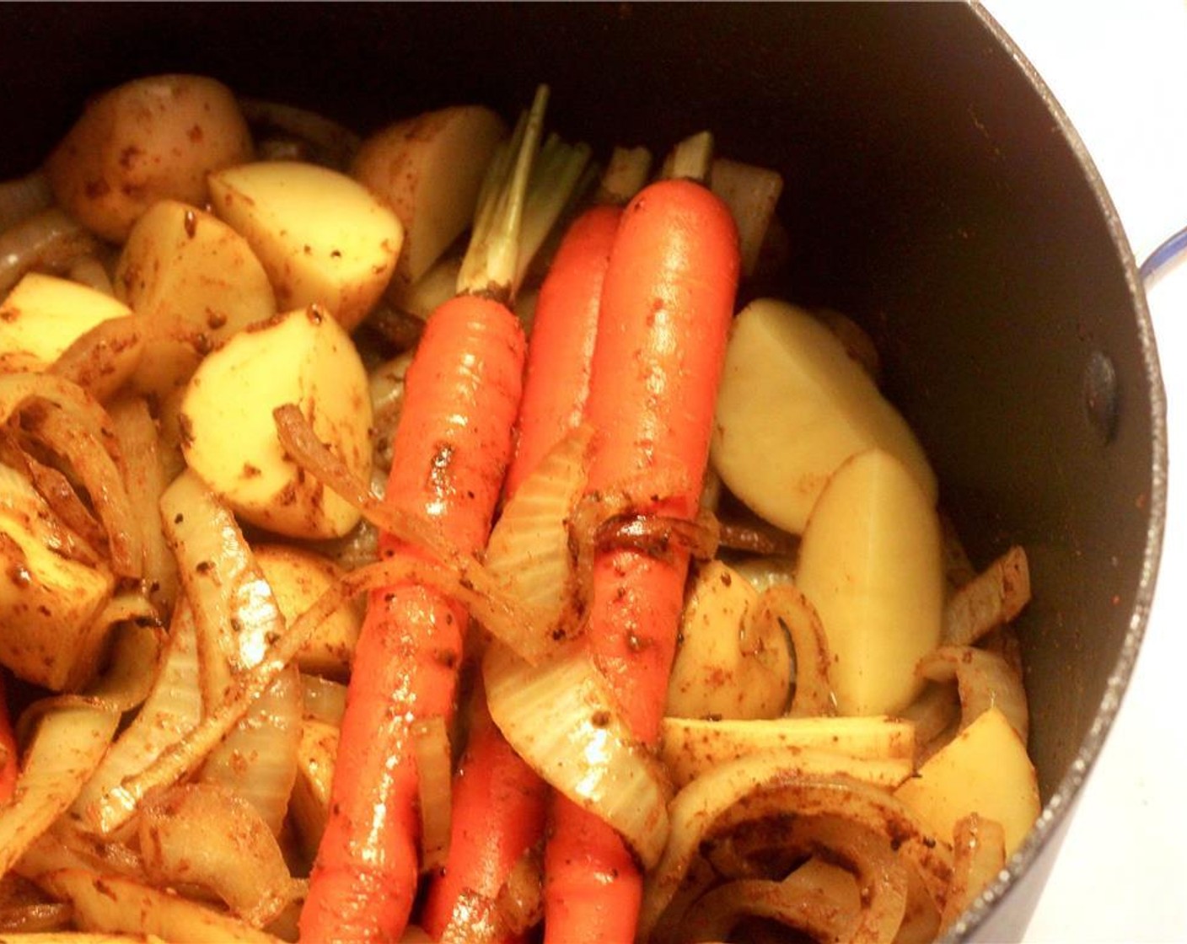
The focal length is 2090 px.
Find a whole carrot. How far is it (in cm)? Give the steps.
Location: (546, 420)
Edge pixels: (439, 935), (588, 211)
Size in pixels = sqrt((588 - 439)^2 + (935 - 211)^2) = 739 px
Actual size ≈ 15.5 cm
Depth = focal length * actual size / size in pixels = 2090 * 15.5 / 739 = 43.8 cm
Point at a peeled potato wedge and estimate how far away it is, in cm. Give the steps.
Location: (873, 582)
Edge pixels: (872, 449), (878, 712)
Size in pixels = sqrt((878 - 872)^2 + (712 - 449)^2) = 263 px
Actual size ≈ 5.3 cm
Depth = focal length * actual size / size in pixels = 2090 * 5.3 / 263 = 42.1 cm
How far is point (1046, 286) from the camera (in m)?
0.402
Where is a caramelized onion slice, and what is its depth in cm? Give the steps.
Location: (235, 645)
Edge pixels: (189, 470), (278, 830)
Size in pixels = sqrt((278 - 189)^2 + (830 - 470)^2) = 371 px
Actual size ≈ 7.1 cm
Depth = focal length * actual size / size in pixels = 2090 * 7.1 / 371 = 40.0 cm
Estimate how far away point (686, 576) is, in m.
0.423
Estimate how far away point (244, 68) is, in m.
0.478
